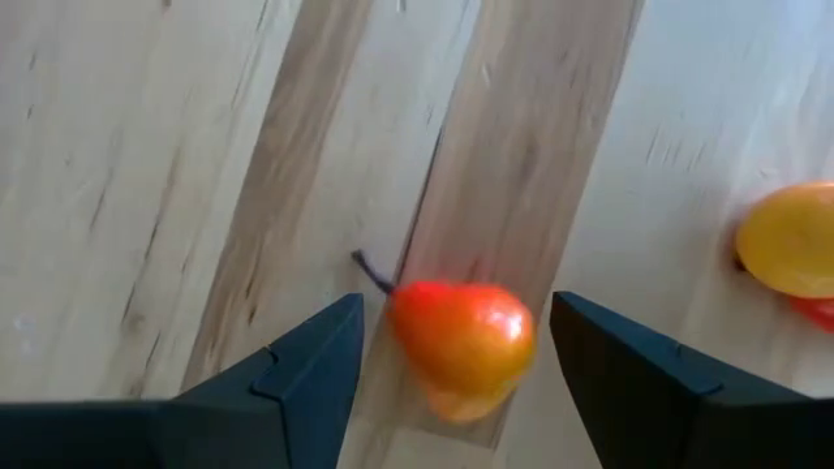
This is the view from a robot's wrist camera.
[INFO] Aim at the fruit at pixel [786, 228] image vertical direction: up
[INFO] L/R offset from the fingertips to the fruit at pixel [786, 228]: right 8.3cm
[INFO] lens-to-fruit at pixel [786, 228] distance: 10.8cm
